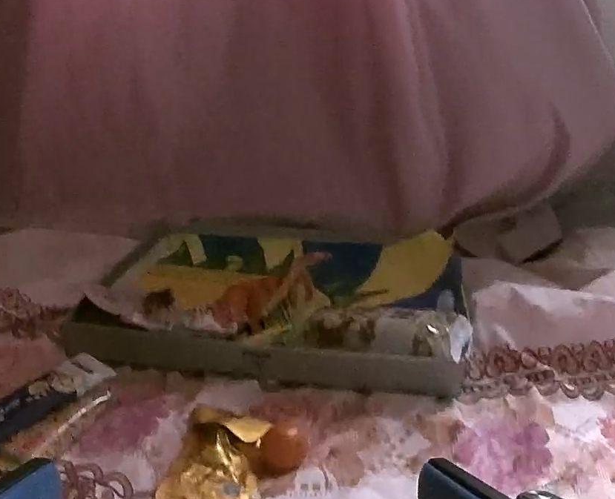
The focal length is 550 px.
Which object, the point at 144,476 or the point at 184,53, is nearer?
the point at 144,476

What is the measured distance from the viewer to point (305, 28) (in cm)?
73.8

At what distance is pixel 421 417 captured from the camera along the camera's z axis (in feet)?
1.318

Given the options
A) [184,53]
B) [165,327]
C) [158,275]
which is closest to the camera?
[165,327]

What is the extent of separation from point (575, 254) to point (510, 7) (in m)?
0.323

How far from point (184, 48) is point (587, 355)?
66.9cm

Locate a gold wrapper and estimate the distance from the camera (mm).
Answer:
[215, 464], 358 mm

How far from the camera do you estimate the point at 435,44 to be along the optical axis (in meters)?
0.657

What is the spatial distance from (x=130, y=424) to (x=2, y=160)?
2.159ft

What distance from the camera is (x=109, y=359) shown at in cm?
48.1

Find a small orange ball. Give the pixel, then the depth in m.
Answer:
(283, 449), 0.360 m

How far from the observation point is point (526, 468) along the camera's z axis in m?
0.349

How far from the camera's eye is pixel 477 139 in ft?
2.230

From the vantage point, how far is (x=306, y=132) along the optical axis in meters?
0.769

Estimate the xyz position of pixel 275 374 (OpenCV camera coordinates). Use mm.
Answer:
(-26, 103, 448)

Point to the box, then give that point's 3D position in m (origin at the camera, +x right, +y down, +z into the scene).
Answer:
(271, 364), at (-0.029, 0.093, 0.445)

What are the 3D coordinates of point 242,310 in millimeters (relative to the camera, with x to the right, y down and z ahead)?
(-55, 52, 469)

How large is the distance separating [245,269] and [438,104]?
322mm

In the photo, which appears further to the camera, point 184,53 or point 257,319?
point 184,53

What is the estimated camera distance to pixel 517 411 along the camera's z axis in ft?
1.345
